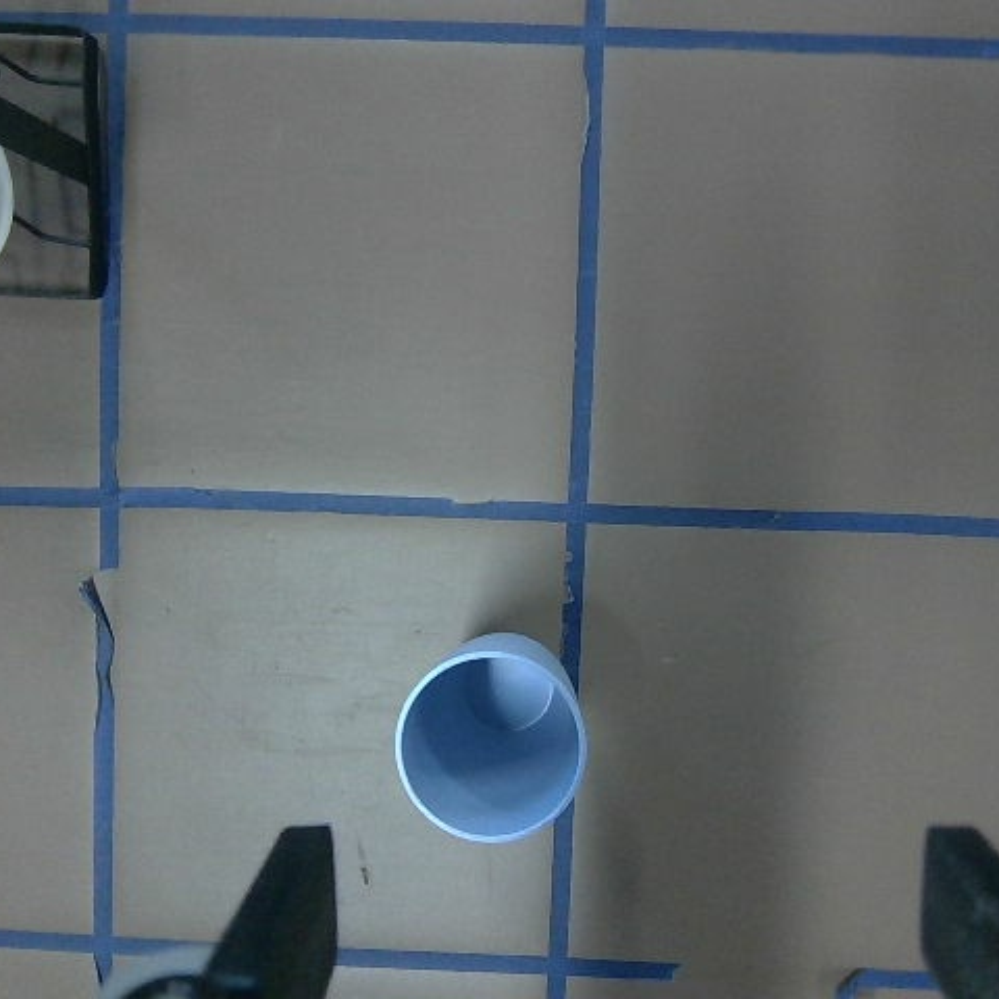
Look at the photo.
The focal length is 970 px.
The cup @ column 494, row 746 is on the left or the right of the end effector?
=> left
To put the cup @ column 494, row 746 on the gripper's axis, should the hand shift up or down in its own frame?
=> down
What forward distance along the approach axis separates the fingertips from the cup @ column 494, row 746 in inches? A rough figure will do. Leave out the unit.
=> 12
